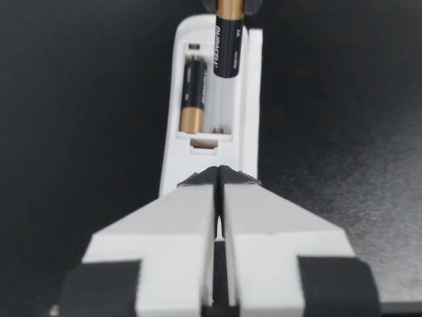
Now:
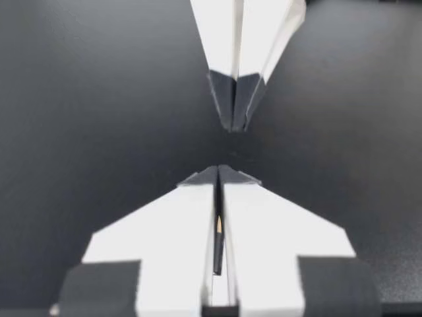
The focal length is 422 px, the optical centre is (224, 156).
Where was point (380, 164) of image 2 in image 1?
out of view
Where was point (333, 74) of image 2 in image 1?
out of view
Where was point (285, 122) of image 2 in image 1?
out of view
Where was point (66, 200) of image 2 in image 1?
[27, 43]
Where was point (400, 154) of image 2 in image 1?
out of view
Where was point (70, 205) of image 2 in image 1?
[32, 49]
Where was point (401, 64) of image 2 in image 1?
out of view
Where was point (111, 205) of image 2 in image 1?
[85, 47]
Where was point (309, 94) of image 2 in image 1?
out of view
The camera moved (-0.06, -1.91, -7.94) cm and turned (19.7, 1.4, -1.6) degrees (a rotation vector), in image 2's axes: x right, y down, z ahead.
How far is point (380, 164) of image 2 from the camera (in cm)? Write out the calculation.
Match in image 1: out of view, so can't triangulate
Depth ≈ 40.3 cm
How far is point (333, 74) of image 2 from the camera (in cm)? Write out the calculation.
Match in image 1: out of view, so can't triangulate
Depth ≈ 47.0 cm
